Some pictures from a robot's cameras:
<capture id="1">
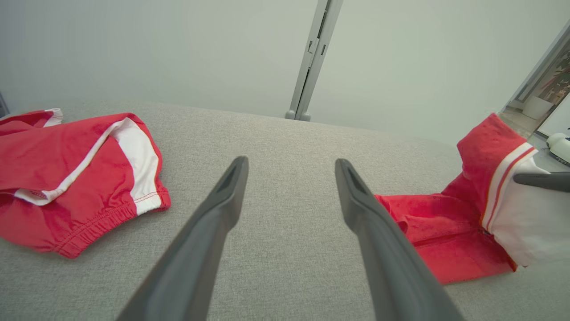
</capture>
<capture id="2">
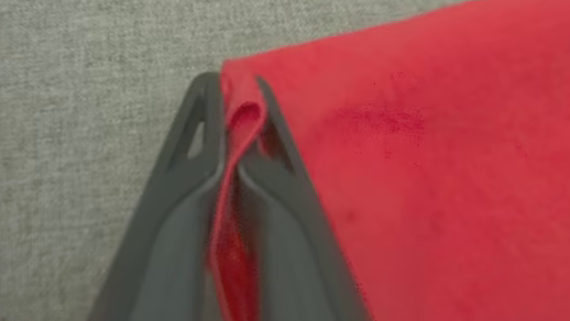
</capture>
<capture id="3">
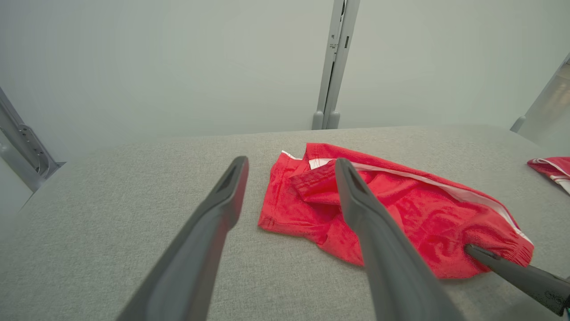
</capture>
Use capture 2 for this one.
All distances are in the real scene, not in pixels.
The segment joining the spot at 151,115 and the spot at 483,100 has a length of 73 mm.
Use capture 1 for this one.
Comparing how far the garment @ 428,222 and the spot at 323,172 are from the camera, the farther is the spot at 323,172.
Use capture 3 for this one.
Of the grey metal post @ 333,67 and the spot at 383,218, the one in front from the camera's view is the spot at 383,218.
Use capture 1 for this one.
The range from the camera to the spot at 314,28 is 718 mm.
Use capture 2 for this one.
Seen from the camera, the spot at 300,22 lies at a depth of 131 mm.
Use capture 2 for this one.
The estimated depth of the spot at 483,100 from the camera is 123 mm.
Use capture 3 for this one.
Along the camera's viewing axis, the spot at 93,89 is 631 mm out.
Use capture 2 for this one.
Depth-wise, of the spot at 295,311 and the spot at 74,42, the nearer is the spot at 295,311.
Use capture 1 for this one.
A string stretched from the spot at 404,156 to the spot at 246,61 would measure 571 mm.
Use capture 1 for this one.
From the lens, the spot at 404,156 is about 487 mm away.
